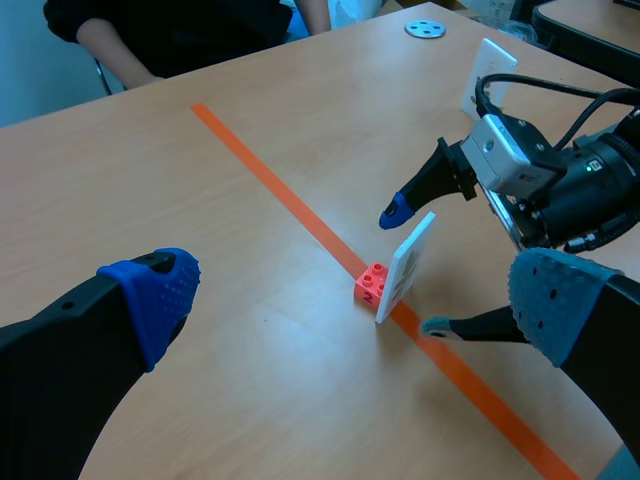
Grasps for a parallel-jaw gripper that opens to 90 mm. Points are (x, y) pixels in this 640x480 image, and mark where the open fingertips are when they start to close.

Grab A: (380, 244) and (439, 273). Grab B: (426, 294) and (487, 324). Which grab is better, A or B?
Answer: A

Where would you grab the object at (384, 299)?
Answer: [[393, 248], [425, 267]]

